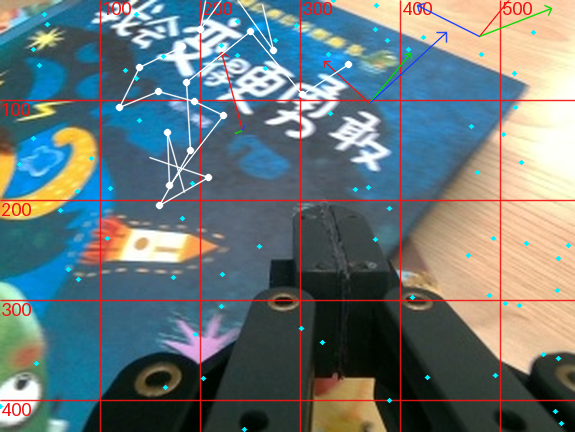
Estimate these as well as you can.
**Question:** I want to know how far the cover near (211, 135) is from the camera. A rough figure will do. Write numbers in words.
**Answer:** fifteen centimetres

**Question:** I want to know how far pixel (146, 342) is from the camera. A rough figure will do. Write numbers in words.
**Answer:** eleven centimetres

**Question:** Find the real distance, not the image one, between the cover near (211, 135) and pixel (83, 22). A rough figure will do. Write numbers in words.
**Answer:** eleven centimetres

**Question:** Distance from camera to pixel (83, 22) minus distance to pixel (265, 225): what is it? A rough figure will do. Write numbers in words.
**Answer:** seven centimetres

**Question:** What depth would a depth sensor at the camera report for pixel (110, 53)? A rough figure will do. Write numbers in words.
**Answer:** eighteen centimetres

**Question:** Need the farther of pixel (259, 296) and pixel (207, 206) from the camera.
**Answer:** pixel (207, 206)

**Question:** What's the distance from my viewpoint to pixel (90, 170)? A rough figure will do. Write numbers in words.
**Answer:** fourteen centimetres

